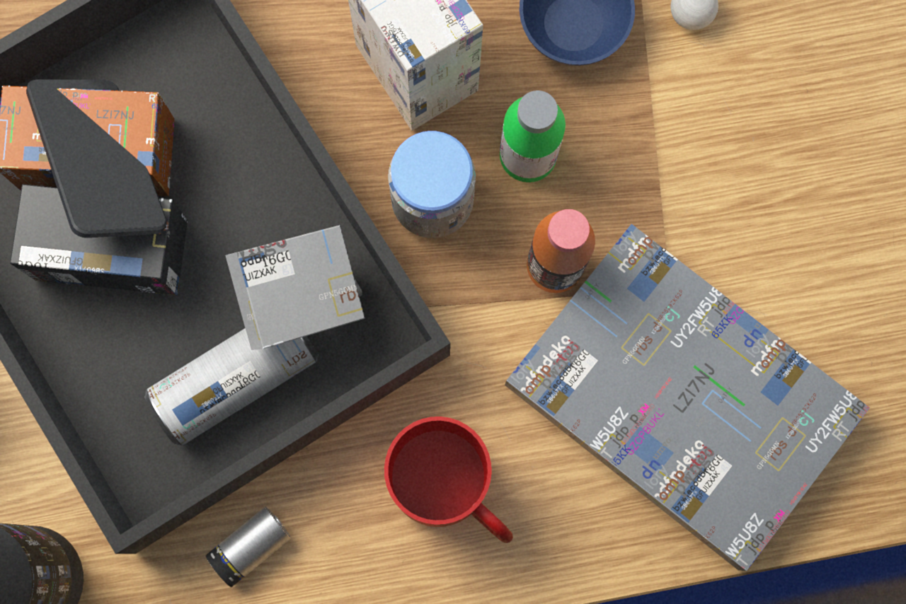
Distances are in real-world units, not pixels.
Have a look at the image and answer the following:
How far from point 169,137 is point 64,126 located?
0.332ft

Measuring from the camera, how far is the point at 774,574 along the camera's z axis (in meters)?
1.564

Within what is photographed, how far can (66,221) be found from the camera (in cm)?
117.8

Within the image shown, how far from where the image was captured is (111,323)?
4.073ft

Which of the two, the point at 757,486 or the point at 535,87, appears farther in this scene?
the point at 535,87

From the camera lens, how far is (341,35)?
1.287m

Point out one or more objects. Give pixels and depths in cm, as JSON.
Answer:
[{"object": "box", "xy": [95, 257], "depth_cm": 117.4}, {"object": "battery", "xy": [248, 547], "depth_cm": 118.5}]

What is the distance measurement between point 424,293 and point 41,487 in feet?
1.144

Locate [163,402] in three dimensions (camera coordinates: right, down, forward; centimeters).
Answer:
(-22.6, 7.9, 117.8)

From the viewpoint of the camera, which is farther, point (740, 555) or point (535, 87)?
point (535, 87)

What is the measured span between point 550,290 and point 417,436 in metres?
0.162

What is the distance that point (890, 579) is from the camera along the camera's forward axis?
46.18 inches

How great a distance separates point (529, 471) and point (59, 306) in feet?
1.343

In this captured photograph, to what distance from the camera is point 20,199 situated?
118.1cm

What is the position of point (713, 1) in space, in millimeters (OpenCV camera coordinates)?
(217, -251, 1260)

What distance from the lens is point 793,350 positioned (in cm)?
121.0

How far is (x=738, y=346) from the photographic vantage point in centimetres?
121.0
